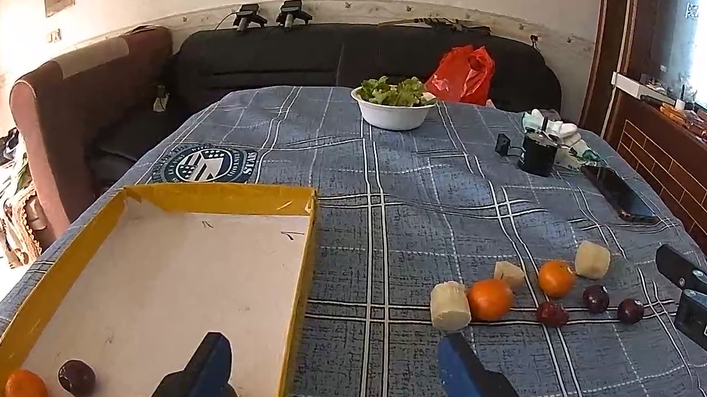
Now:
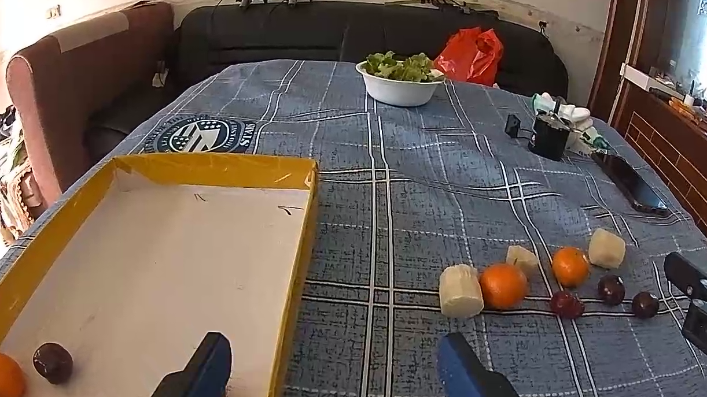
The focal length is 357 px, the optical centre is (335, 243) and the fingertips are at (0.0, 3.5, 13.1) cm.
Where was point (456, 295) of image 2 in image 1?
[446, 309]
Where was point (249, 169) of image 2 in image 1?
[252, 197]
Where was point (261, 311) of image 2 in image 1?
[268, 329]
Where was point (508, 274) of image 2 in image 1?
[495, 288]
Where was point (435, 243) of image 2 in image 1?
[427, 262]
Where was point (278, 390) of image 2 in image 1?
out of view
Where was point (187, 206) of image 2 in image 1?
[195, 233]
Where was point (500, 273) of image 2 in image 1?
[488, 287]
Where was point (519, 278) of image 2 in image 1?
[505, 291]
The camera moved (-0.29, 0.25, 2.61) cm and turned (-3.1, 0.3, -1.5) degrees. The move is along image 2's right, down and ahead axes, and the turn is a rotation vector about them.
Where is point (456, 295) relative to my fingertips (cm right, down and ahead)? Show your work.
Same point in image 1: (446, 309)
Lens distortion: too large to triangulate
Depth ≈ 22.8 cm
Right of the camera ≈ 8.2 cm
Down from the camera ≈ 3.5 cm
From the fingertips = (right, down, depth) − fingertips = (8.2, 3.5, 22.8) − (0.0, 3.5, 13.1) = (8.2, 0.0, 9.7) cm
Between the fingers? no
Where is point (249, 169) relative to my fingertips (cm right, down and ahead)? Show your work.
Same point in image 1: (252, 197)
Lens distortion: small
Without the rotation = (252, 197) rotated by (3.1, -0.3, 1.5) degrees = (251, 175)
Disparity in y = 175 − 169 = 6 px, too small to triangulate
Depth ≈ 33.2 cm
Right of the camera ≈ -8.2 cm
Down from the camera ≈ -7.1 cm
From the fingertips = (right, down, depth) − fingertips = (-8.2, -7.1, 33.2) − (0.0, 3.5, 13.1) = (-8.2, -10.6, 20.1) cm
Between the fingers? no
